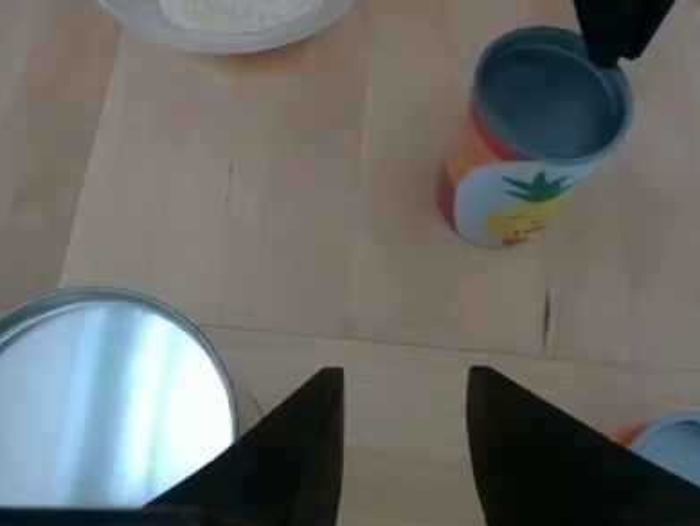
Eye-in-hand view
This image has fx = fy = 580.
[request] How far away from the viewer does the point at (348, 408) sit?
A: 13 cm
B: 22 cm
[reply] B
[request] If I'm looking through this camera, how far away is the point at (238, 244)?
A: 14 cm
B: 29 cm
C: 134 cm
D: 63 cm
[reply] B
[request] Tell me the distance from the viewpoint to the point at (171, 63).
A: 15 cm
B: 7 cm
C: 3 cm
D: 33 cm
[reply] D
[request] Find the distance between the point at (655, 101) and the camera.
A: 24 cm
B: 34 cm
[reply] B
